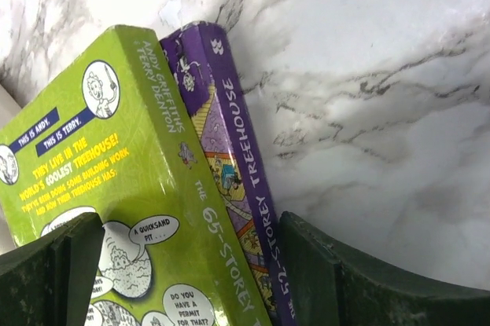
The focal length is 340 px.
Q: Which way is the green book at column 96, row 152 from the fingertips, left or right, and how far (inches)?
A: left: 1.6 in
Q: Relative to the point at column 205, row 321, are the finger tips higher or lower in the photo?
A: higher
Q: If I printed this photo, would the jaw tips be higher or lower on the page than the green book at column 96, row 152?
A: lower
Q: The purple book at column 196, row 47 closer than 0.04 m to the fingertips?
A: no
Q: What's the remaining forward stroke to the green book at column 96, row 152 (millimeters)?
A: 21 mm
